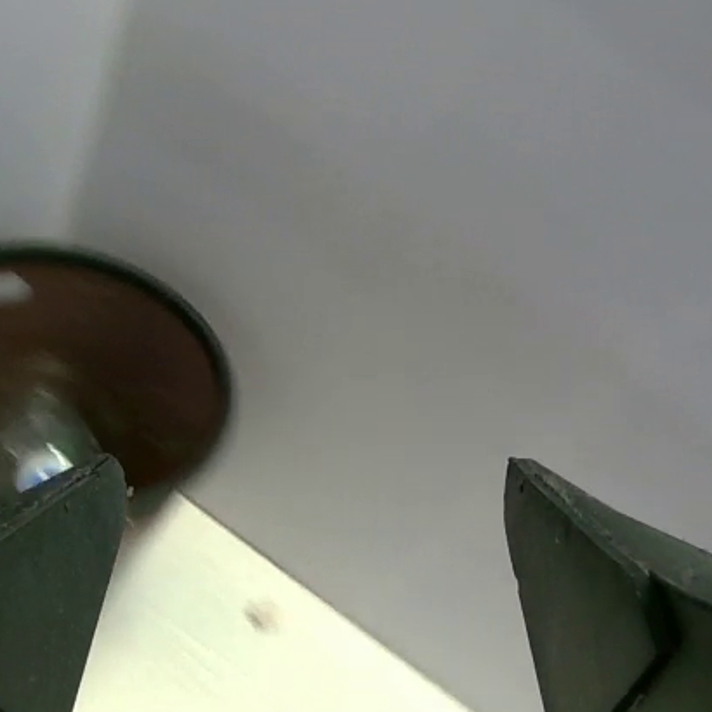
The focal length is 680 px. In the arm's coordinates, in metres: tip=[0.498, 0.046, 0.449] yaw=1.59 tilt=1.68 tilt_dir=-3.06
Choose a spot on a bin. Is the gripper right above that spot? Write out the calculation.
Bin: pixel (125, 344)
Spot straight below the gripper: below the image
Gap right in the image ≈ -0.037 m
Gap up in the image ≈ 0.250 m
Image right, in the arm's axes = (cos(yaw), sin(yaw)) = (cos(1.59), sin(1.59)) = (-0.019, 1.000)
Image up, in the arm's axes = (-sin(yaw), cos(yaw)) = (-1.000, -0.019)
Move = gap right × image right + gap up × image up = -0.037 × (-0.019, 1.000) + 0.250 × (-1.000, -0.019) = (-0.249, -0.042) m
New position = tip + move = (0.498, 0.046) + (-0.249, -0.042) = (0.249, 0.004) m
Distance to move = √((-0.249)² + (-0.042)²) = 0.253 m
Lined up (within 0.02 m)? 0.253 ≥ 0.02, so no
